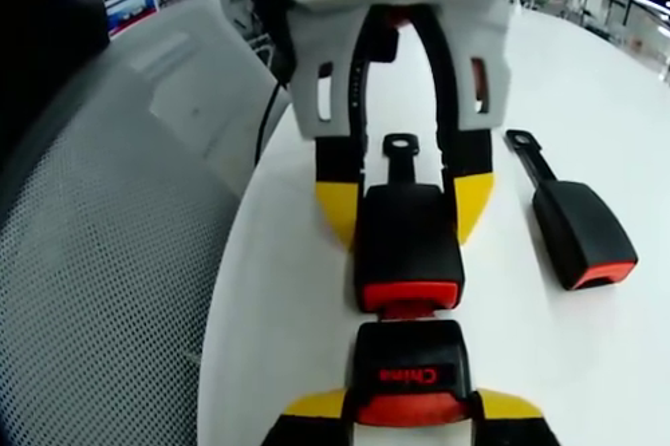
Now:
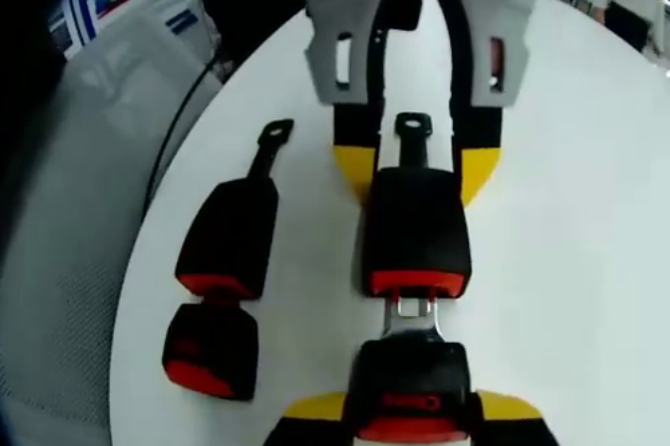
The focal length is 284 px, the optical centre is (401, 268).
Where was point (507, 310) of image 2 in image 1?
[638, 299]
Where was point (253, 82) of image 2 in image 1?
hidden
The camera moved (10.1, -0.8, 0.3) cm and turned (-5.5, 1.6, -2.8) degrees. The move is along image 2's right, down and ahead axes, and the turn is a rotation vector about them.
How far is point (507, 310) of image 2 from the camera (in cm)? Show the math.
Match in image 1: (638, 299)
Lens distortion: too large to triangulate
Estimated depth ≈ 14.8 cm
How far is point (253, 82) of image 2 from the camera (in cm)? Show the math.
Match in image 1: hidden, so can't triangulate
Estimated depth ≈ 24.8 cm
